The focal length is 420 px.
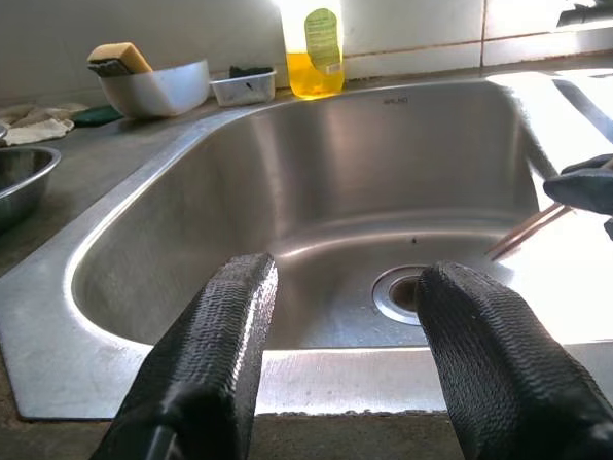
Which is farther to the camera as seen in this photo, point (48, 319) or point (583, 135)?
point (583, 135)

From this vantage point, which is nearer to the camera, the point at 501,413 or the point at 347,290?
the point at 501,413

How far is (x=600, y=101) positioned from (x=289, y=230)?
1.186ft

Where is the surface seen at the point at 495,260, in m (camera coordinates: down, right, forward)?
(0.037, 0.226, 0.497)

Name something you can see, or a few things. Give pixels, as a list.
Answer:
- chopstick [531,226]

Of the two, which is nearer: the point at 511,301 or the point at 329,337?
the point at 511,301

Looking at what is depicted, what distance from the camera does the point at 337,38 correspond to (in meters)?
0.494

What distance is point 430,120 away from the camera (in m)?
0.514

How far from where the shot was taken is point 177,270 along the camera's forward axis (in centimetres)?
31.6

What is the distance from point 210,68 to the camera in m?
0.577

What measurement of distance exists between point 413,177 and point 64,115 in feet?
1.535

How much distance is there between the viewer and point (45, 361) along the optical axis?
147 mm

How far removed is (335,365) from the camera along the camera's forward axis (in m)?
0.126

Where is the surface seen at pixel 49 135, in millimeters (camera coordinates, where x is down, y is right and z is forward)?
(-111, -301, 502)

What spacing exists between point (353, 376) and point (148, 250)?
0.201m

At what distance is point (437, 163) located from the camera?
1.747ft

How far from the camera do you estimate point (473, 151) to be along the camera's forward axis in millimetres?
514

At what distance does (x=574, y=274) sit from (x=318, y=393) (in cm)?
43.8
